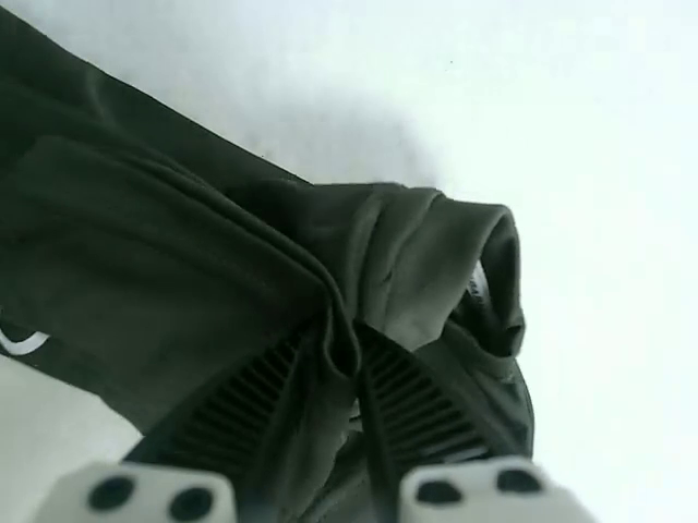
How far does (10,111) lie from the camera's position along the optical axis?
149 mm

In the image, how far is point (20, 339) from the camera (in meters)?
0.160

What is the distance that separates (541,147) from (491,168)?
22mm

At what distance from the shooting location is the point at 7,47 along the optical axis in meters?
0.151

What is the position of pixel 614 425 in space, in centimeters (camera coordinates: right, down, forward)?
(10.8, 6.9, 20.9)

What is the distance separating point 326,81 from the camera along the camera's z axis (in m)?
0.183

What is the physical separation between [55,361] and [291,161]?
10.5 cm

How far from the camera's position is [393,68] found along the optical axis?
186 millimetres

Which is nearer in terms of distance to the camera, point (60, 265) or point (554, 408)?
point (60, 265)

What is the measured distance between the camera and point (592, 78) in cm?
19.7

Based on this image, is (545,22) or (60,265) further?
(545,22)

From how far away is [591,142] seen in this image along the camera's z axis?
7.82 inches

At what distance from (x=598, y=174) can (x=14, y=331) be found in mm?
220

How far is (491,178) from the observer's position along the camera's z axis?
19.4 centimetres

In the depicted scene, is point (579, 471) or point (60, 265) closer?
point (60, 265)

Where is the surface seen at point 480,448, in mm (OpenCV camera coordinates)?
(21, 33, 86)

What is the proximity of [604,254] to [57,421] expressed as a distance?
8.71 inches

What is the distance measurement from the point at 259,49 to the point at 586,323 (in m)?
0.168

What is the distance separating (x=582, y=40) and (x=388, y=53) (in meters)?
0.078

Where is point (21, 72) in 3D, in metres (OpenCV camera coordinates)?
(-0.106, -0.059, 0.153)

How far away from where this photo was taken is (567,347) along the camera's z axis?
0.670 ft
